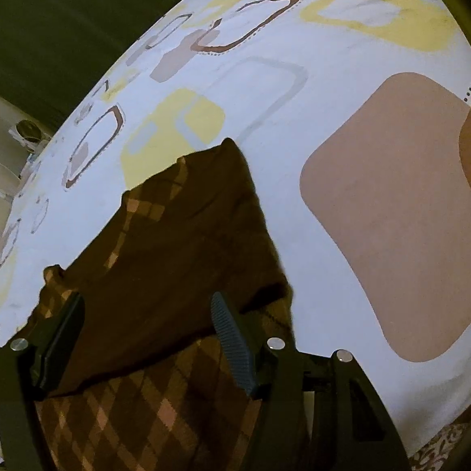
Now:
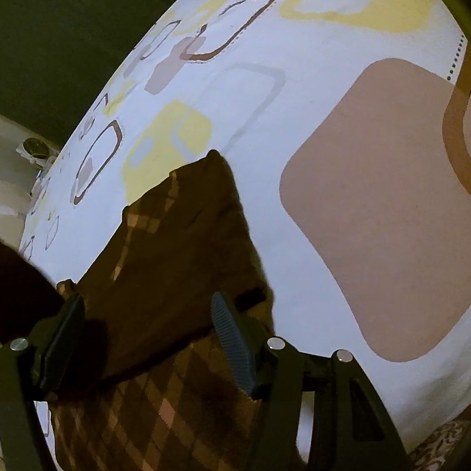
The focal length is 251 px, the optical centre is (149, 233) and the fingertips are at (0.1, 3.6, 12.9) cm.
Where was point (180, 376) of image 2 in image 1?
[184, 375]
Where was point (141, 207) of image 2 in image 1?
[142, 193]
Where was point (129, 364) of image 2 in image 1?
[124, 363]
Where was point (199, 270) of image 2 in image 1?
[203, 266]
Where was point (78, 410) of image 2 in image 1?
[63, 406]
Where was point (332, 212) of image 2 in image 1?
[355, 212]
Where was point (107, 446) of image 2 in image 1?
[95, 448]
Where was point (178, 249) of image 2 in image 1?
[185, 238]
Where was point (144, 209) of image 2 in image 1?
[146, 196]
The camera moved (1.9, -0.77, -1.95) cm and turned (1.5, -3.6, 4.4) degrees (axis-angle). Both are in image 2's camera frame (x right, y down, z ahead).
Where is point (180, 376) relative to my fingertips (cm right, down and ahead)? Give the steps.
Match in image 1: (184, 375)
Lens distortion: too large to triangulate
Depth by eye ≈ 17.8 cm
Right of the camera ≈ 2.5 cm
Down from the camera ≈ 11.5 cm
Offset = (right, down, depth) - fingertips = (2.5, 11.5, 17.8) - (0.1, 3.6, 12.9) = (2.4, 7.9, 4.9) cm
If I closed now, would that point be between the fingertips? no
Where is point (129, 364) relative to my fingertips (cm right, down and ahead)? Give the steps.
Match in image 1: (124, 363)
Lens distortion: large, but it mostly cancels out here
Without the rotation = (124, 363) rotated by (-1.5, 3.6, -4.4) degrees = (150, 372)
Shift in x = 150 - 129 = 21 px
Pixels from centre = 150 - 149 = 1 px
Depth = (focal length · move right - pixels from centre · move ahead) / shift = (251 · 1.9 - 1 · (-1.95)) / 21 = (476.9 - (-1.95)) / 21 = 478.85 / 21 = 22.8 cm
Right of the camera ≈ -2.0 cm
Down from the camera ≈ 13.2 cm
Offset = (right, down, depth) - fingertips = (-2.0, 13.2, 22.8) - (0.1, 3.6, 12.9) = (-2.1, 9.6, 9.9) cm
If I closed now, would that point be between the fingertips? no
